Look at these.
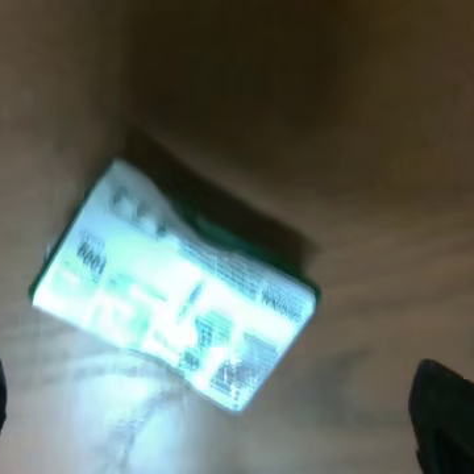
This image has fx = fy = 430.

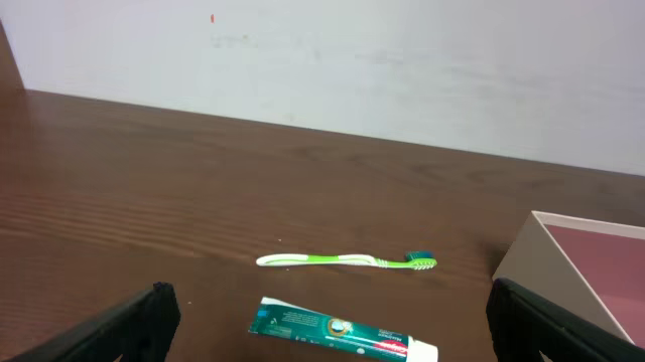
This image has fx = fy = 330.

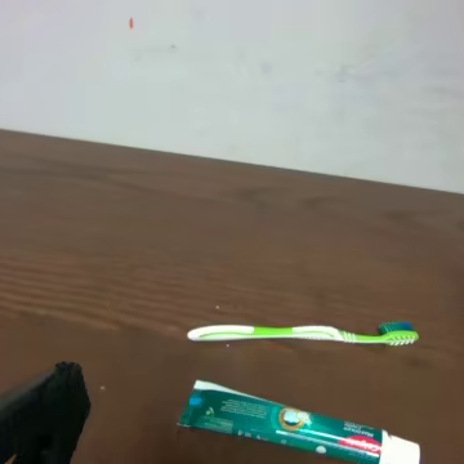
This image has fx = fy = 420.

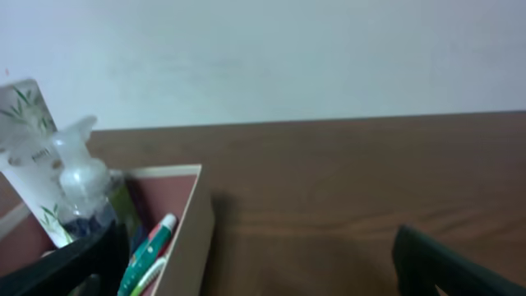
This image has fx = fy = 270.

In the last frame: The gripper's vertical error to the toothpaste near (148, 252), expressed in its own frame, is 6.4 in down.
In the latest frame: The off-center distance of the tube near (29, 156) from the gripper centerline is 9.0 in left.
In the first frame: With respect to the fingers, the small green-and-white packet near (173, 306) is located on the left.
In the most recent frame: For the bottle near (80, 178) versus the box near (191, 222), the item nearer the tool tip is the box.
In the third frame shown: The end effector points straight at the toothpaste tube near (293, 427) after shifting 0.4 in right and 5.6 in down.
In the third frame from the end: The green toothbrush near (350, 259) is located 9.8 in from the end effector's fingertips.
